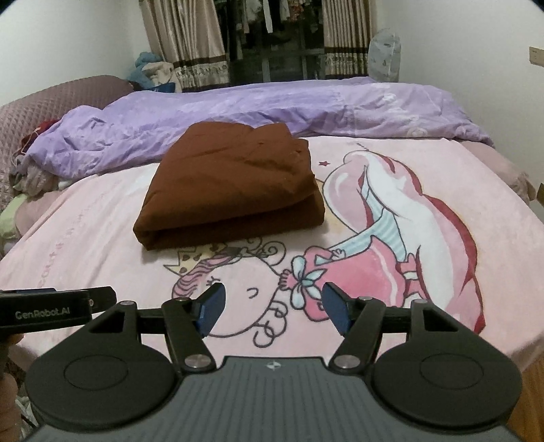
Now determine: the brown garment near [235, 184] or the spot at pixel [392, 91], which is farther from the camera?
The spot at pixel [392, 91]

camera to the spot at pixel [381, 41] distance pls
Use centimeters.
About 180.9 centimeters

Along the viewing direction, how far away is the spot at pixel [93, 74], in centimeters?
About 157.9 centimeters

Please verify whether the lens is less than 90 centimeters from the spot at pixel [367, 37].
No

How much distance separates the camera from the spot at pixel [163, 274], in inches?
About 13.1 inches

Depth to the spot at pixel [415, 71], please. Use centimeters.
About 161.5 centimeters

